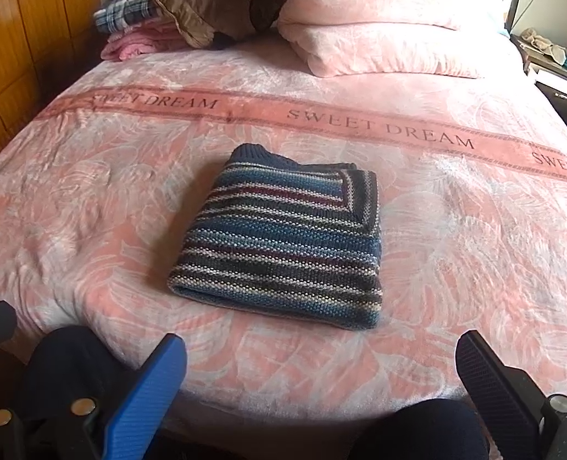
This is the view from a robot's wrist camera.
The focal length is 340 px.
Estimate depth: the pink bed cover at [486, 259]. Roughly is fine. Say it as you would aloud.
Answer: Forty-five centimetres
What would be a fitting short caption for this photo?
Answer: Folded striped knitwear on a pink bed
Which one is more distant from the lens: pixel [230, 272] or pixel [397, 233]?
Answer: Pixel [397, 233]
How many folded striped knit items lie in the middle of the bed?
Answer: One
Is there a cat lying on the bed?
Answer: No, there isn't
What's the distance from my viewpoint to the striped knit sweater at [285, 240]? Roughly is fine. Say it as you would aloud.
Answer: Forty-one centimetres
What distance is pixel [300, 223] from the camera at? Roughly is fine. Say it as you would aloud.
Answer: Forty-three centimetres
